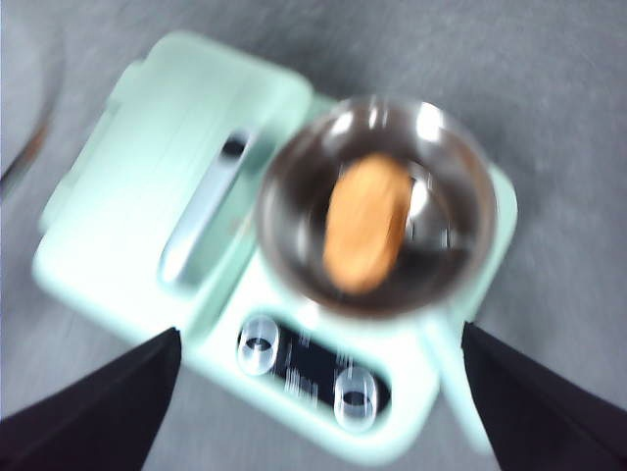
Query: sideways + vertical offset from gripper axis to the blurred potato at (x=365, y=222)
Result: right: 2.8 centimetres, down: 2.2 centimetres
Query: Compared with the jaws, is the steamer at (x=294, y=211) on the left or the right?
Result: left
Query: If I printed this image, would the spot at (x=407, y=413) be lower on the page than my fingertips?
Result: yes
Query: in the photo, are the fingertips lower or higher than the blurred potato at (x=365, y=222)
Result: lower
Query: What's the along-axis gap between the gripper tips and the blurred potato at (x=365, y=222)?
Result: approximately 16.0 centimetres
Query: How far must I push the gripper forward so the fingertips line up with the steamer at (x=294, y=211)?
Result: approximately 17.3 centimetres
